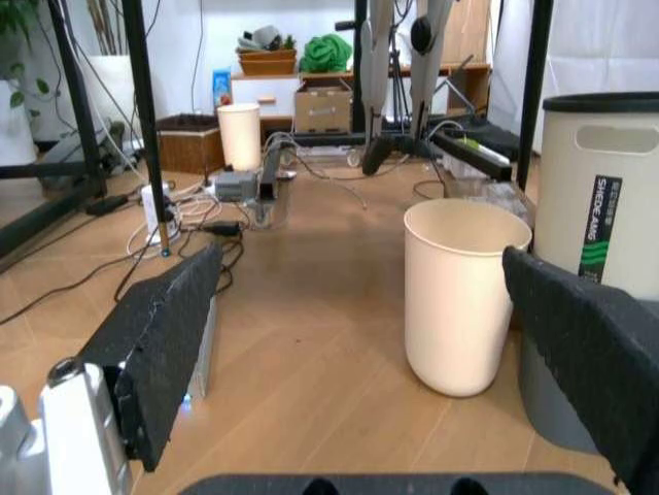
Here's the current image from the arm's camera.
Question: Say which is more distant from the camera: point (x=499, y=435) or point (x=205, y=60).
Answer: point (x=205, y=60)

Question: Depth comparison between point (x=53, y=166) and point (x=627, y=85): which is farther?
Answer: point (x=53, y=166)

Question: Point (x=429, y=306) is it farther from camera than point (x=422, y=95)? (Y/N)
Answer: N

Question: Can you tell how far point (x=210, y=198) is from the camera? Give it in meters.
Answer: ~1.62 m

